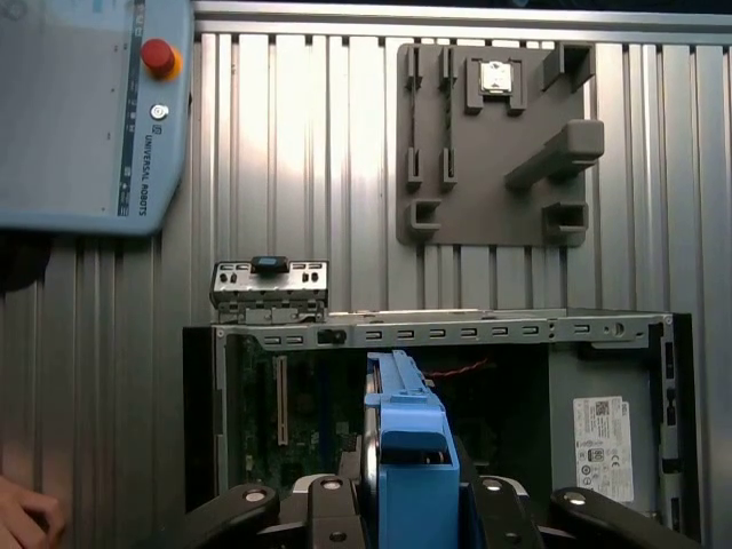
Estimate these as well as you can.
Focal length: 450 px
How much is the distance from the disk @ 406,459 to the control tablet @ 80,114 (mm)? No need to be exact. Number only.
491
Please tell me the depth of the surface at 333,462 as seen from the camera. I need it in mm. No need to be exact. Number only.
457
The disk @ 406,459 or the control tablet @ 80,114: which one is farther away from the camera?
control tablet
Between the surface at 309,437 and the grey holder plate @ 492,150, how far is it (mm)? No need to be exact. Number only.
358
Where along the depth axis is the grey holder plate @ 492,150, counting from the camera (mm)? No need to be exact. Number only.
488
